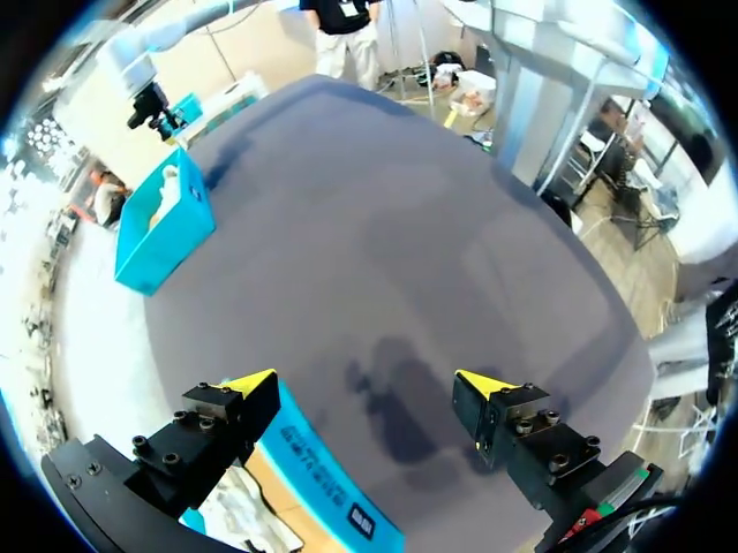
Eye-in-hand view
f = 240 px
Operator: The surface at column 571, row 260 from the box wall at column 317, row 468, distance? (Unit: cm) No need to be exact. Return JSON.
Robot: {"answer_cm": 58}
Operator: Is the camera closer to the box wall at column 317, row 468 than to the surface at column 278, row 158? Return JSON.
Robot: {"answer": true}
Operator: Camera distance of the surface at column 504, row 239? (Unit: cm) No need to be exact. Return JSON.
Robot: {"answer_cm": 40}
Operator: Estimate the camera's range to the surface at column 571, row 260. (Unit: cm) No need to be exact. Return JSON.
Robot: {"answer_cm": 37}
